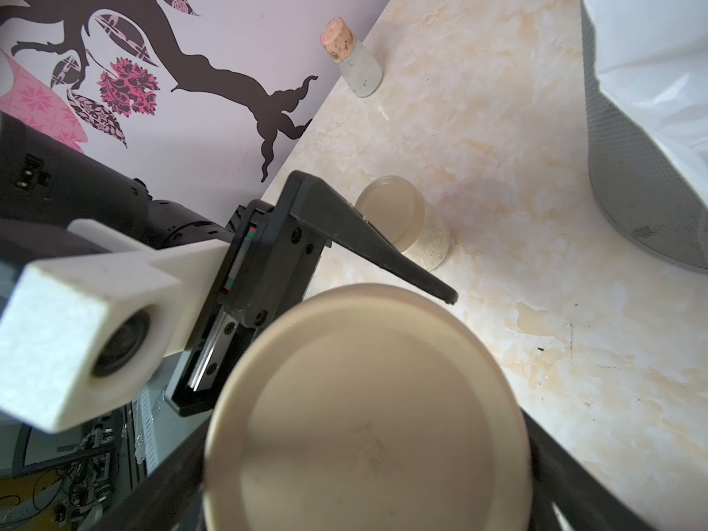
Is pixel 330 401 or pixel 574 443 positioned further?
pixel 574 443

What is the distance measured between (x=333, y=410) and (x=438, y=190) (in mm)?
381

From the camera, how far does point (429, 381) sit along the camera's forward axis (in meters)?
0.07

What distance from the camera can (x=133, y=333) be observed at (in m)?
0.08

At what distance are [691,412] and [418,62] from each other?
0.53 metres

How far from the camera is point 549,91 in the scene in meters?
0.35

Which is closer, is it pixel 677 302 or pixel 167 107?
pixel 677 302

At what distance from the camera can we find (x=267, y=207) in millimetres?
142

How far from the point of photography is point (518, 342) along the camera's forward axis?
0.31m

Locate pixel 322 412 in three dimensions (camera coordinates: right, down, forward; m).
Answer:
(-0.008, 0.035, 0.078)

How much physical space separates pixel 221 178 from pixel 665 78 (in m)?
0.71

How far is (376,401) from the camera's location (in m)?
0.08

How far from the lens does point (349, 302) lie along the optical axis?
7.7cm

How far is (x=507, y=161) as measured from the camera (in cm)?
36.4

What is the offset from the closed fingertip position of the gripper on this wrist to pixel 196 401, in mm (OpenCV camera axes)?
(-78, 11, 47)

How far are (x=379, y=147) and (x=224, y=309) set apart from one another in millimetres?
429

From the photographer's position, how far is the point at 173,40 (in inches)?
19.68

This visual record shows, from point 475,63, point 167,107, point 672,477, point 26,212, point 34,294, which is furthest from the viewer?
point 167,107

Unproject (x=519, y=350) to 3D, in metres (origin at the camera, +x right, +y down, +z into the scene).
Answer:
(0.176, 0.084, 0.310)

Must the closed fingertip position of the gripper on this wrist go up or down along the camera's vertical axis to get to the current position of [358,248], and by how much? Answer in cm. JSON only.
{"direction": "up", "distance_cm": 5.5}

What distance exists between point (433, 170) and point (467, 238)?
116mm

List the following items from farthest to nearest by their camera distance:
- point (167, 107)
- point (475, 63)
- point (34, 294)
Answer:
point (167, 107) → point (475, 63) → point (34, 294)

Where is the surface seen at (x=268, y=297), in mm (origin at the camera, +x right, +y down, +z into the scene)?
(-39, 13, 140)

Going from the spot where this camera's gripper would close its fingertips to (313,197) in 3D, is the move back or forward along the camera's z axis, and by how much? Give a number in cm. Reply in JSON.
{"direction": "forward", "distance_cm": 3.5}

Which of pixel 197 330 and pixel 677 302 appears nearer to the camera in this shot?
pixel 197 330

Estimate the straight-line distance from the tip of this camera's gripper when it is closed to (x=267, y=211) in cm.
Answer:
9.5

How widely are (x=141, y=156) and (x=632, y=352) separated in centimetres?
76.3
